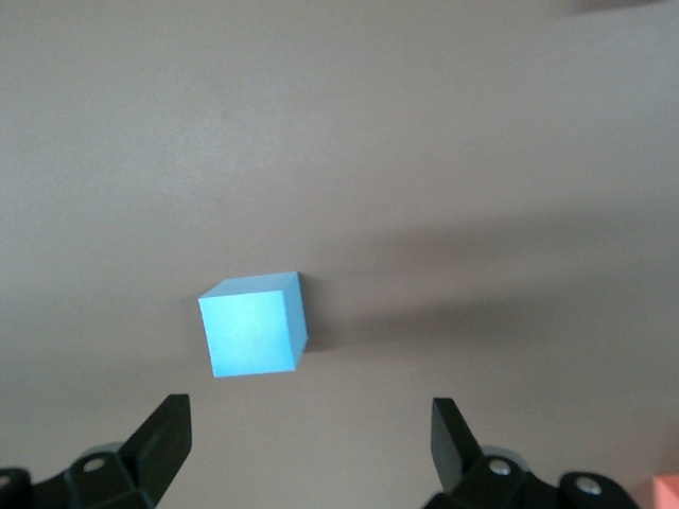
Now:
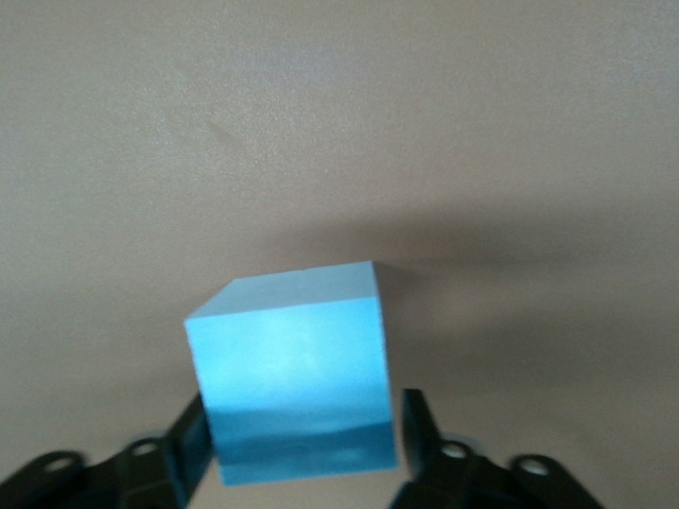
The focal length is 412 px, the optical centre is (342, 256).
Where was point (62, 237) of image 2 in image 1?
[135, 257]
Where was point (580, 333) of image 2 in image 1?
[414, 312]
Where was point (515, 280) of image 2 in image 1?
[377, 283]
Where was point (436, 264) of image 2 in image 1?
[334, 274]
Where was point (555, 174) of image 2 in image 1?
[395, 227]
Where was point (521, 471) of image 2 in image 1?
on the gripper
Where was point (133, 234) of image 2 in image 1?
[173, 256]
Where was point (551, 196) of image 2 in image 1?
[394, 239]
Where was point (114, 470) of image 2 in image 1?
on the gripper
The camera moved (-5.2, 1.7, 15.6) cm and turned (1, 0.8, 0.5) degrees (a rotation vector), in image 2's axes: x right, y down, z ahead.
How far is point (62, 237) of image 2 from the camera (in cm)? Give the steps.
Same point in image 1: (135, 257)
Lens distortion: small
With the camera's turn undone = (135, 257) rotated by (-1, -0.8, -0.5) degrees = (128, 266)
Disparity in x = 128 - 62 = 66 px
Pixels from centre = 128 - 342 = -214 px
Depth = (focal length * move right - pixels from centre * move ahead) / disparity = (412 * (-5.2) - (-214) * 15.6) / 66 = (-2142.4 - (-3338.4)) / 66 = 1196 / 66 = 18.1 cm
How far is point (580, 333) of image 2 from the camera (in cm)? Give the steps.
Same point in image 1: (414, 312)
Lens distortion: small
With the camera's turn undone = (414, 312) rotated by (-1, -0.8, -0.5) degrees = (409, 319)
Disparity in x = 409 - 580 = -171 px
Pixels from centre = 409 - 342 = 67 px
Depth = (focal length * move right - pixels from centre * move ahead) / disparity = (412 * (-5.2) - 67 * 15.6) / (-171) = (-2142.4 - 1045.2) / (-171) = -3187.6 / (-171) = 18.6 cm
